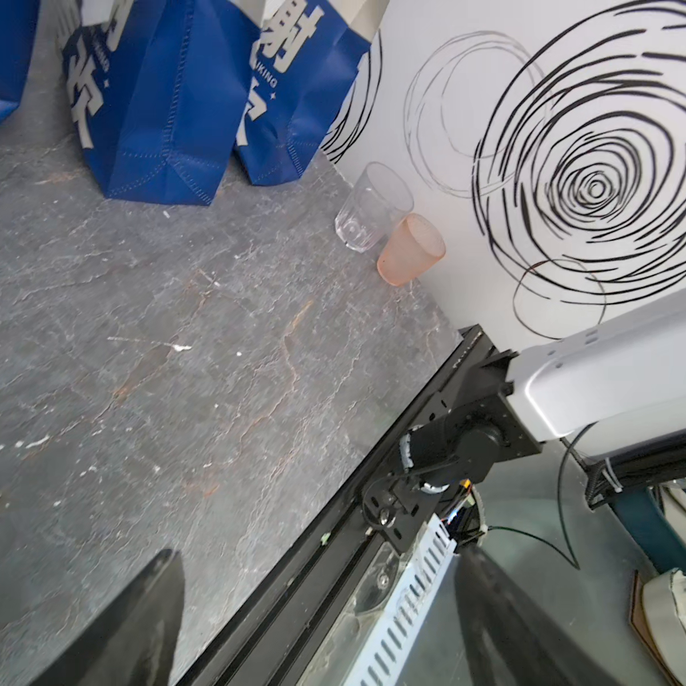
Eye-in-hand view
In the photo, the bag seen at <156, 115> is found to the left of the gripper.
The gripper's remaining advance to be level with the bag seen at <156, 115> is 32.1 centimeters.
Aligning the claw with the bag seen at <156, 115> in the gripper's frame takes 14.1 centimeters to the left and 10.6 centimeters up.
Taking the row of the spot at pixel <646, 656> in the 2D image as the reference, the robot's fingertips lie above it.
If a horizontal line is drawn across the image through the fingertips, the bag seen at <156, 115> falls above it.
